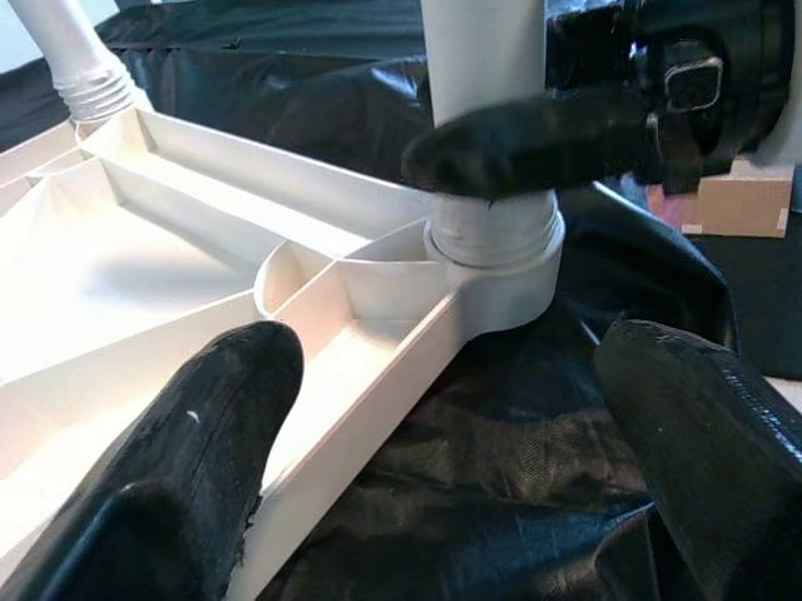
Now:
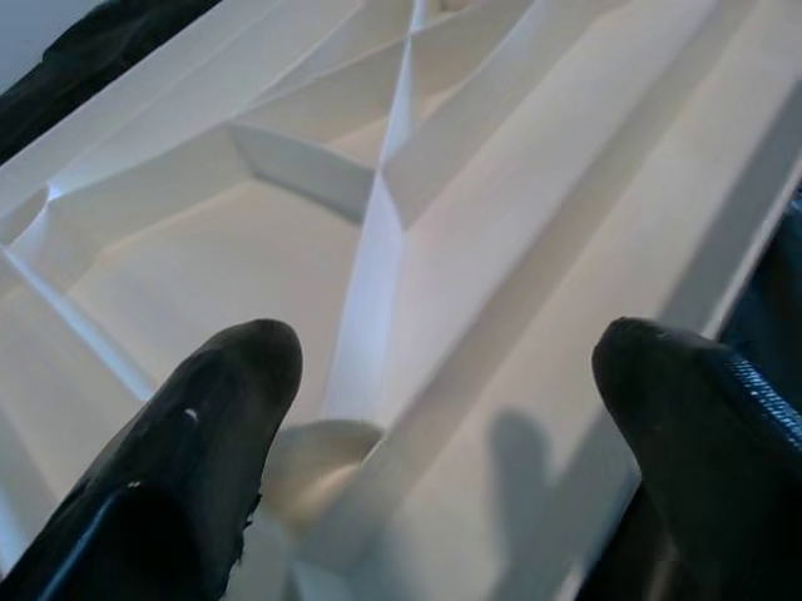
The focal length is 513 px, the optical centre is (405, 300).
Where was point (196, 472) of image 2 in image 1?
on the gripper
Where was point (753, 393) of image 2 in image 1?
on the gripper
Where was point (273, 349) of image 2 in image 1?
on the gripper
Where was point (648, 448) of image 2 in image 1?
on the gripper
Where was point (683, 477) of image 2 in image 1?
on the gripper
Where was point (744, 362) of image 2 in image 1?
on the gripper
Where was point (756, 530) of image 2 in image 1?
on the gripper
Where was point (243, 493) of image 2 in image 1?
on the gripper
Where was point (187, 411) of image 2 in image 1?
on the gripper
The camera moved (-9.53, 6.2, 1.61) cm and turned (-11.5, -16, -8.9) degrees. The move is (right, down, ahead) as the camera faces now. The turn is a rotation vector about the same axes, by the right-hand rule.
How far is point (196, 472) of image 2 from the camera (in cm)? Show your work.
Match in image 1: it moves with the camera, so can't triangulate
Depth by eye ≈ 6.3 cm
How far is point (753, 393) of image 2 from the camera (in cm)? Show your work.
Match in image 1: it moves with the camera, so can't triangulate
Depth by eye ≈ 6.4 cm
